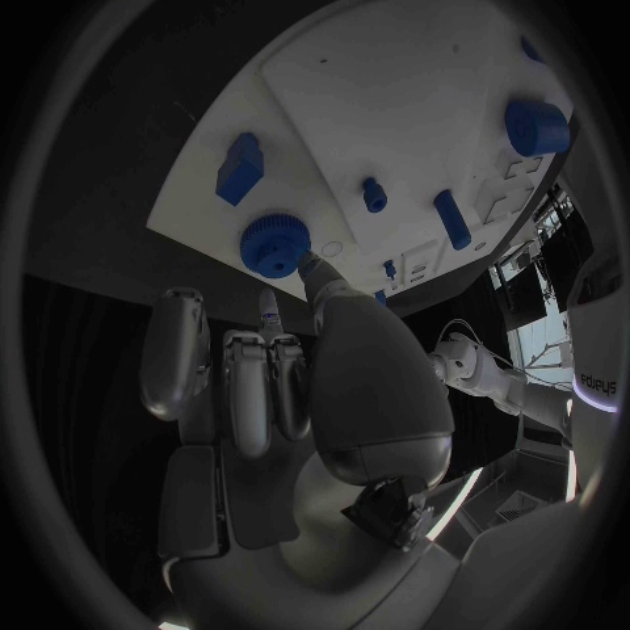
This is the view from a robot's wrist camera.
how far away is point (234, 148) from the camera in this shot About 2.7 inches
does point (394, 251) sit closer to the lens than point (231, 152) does Nope
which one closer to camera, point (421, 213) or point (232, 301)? Point (421, 213)
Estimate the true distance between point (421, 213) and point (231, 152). About 5.8 inches
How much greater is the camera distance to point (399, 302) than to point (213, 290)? About 9.6 inches
